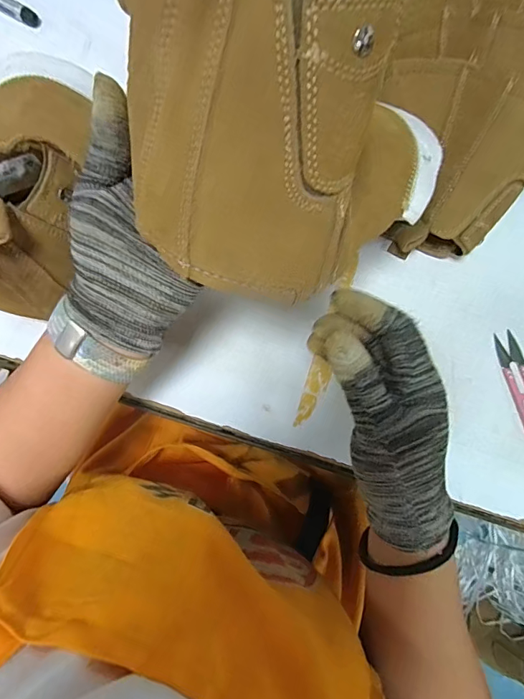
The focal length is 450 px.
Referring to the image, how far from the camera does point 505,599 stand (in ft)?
3.323

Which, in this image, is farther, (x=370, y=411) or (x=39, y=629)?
(x=370, y=411)

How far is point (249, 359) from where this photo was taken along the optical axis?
1.371 ft

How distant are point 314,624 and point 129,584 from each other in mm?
119

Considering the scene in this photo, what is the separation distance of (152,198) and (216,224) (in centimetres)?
3.6

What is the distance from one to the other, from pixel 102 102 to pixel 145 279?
9.2 centimetres

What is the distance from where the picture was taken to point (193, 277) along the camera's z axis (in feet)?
0.761

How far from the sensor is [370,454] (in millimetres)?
260

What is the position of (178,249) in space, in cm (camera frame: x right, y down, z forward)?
(-4.2, -4.9, 22.4)

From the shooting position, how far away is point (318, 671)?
0.778 feet

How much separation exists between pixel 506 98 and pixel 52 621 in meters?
0.471

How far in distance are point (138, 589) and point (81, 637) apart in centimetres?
4.2

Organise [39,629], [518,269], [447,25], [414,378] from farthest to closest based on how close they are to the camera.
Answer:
[518,269] → [447,25] → [414,378] → [39,629]

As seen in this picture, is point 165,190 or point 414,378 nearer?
point 165,190

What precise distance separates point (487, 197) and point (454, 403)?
7.27 inches

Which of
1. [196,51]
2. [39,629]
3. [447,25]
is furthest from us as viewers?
[447,25]

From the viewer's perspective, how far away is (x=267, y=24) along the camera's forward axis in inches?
6.38

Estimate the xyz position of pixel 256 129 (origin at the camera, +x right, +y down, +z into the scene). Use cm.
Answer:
(-0.2, -8.7, 18.1)

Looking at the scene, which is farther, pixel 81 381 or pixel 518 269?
pixel 518 269

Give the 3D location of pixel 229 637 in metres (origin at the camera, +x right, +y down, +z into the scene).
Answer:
(-0.018, 0.156, 0.236)

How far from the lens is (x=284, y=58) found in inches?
6.49

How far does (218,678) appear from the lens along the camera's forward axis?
0.691 feet

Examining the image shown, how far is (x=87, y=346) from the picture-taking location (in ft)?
0.896
